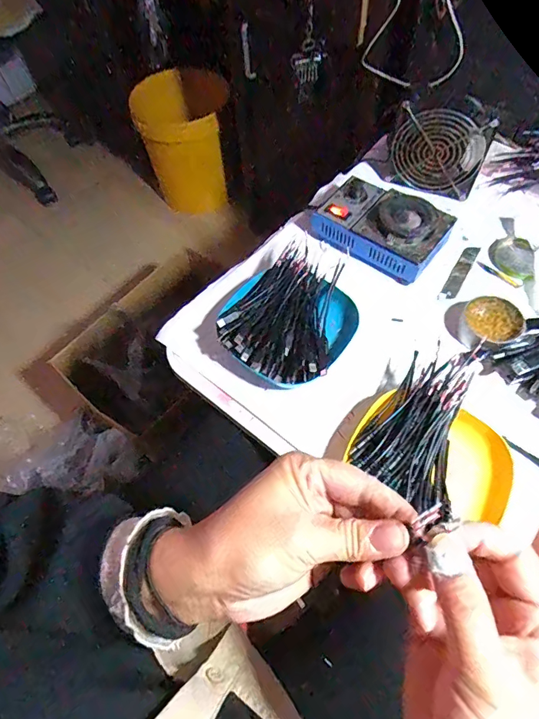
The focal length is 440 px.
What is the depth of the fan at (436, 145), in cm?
57.9
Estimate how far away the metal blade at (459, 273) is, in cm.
54.9
